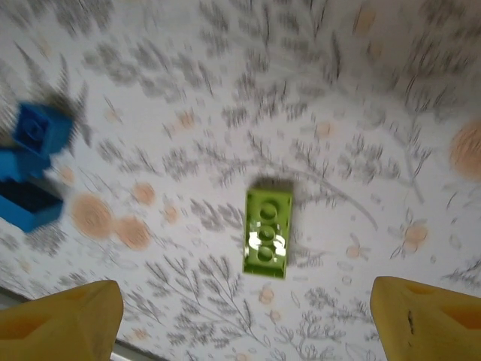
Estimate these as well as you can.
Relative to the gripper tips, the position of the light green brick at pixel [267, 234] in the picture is higher.
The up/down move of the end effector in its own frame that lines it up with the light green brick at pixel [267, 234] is 51 mm down.
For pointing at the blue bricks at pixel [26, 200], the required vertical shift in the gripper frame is down.
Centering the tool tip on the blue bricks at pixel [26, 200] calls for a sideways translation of 176 mm left.
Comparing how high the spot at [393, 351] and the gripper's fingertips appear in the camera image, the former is lower.
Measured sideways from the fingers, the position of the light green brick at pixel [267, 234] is 17 mm right.
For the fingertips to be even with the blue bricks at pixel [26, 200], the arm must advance 139 mm.
